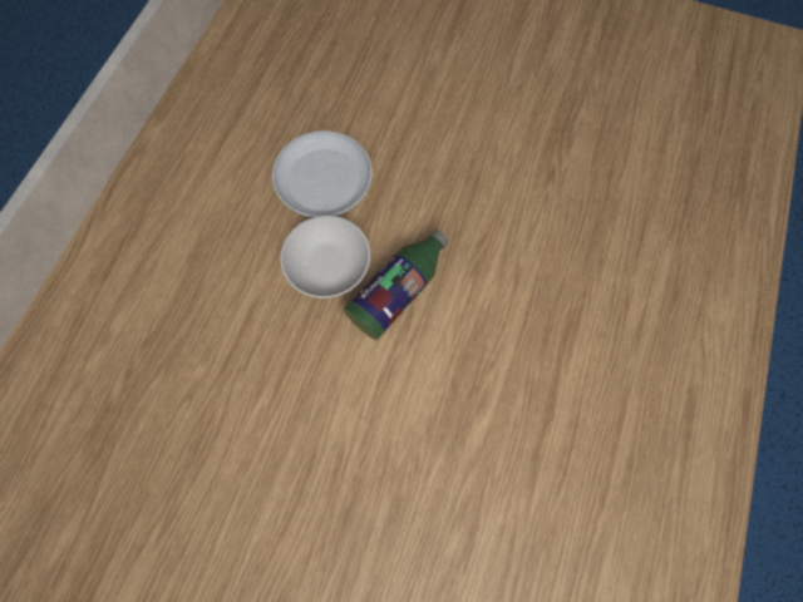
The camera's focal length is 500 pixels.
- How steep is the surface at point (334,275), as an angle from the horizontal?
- 1 deg.
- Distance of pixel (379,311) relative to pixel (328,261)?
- 0.144 m.
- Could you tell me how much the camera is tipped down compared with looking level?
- 72 deg.
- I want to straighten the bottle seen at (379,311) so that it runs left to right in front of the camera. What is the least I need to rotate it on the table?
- 49 deg.
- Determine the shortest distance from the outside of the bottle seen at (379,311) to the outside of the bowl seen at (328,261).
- 0.011 m.
